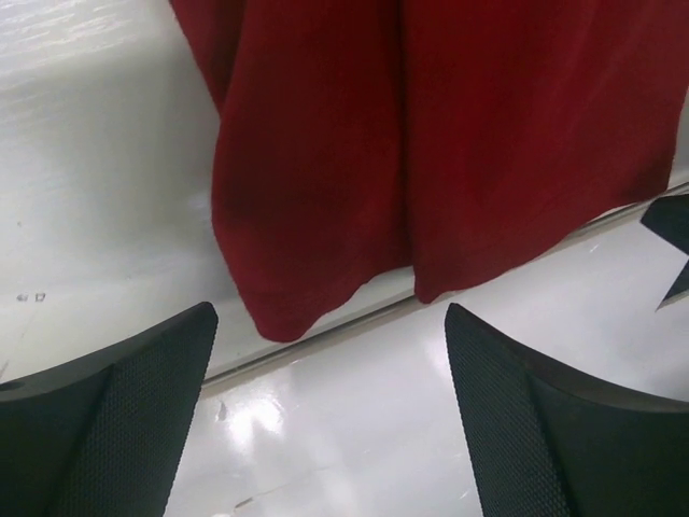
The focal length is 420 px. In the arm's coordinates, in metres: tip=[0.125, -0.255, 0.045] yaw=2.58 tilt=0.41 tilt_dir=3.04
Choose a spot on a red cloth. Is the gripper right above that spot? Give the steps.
Red cloth: pixel (441, 137)
Where the gripper would land: (311, 276)
Gap right in the picture: about 0.048 m
Gap up in the picture: about 0.050 m
Picture right, in the arm's axes = (cos(yaw), sin(yaw)) = (cos(2.58), sin(2.58)) = (-0.846, 0.533)
Picture up, in the arm's axes = (-sin(yaw), cos(yaw)) = (-0.533, -0.846)
Move = gap right * picture right + gap up * picture up = 0.048 * (-0.846, 0.533) + 0.050 * (-0.533, -0.846) = (-0.067, -0.017) m
New position = tip + move = (0.125, -0.255) + (-0.067, -0.017) = (0.058, -0.272) m
Length of the move = sqrt((-0.067)^2 + (-0.017)^2) = 0.069 m
Lined up (within 0.02 m)? 0.069 >= 0.02, so no
